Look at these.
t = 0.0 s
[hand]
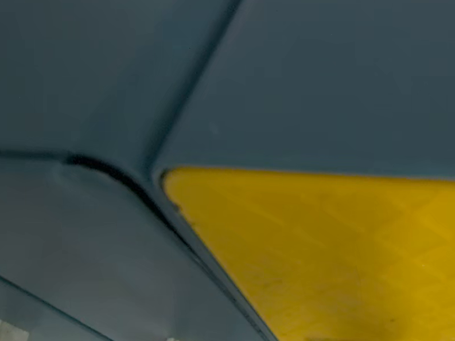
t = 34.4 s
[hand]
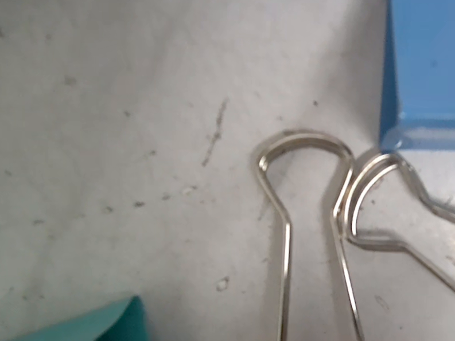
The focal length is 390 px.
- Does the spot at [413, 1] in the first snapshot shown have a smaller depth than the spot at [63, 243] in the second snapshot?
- Yes.
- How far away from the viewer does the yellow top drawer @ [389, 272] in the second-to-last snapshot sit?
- 6.4 cm.
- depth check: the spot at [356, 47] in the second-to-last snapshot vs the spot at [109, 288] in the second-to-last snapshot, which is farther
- The spot at [109, 288] in the second-to-last snapshot.
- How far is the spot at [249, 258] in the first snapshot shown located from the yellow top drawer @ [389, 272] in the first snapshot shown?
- 2.7 cm.
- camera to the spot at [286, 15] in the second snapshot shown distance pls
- 7.4 cm.
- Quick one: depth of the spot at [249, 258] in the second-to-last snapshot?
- 7.6 cm.
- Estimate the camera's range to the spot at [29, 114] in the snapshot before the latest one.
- 8.1 cm.
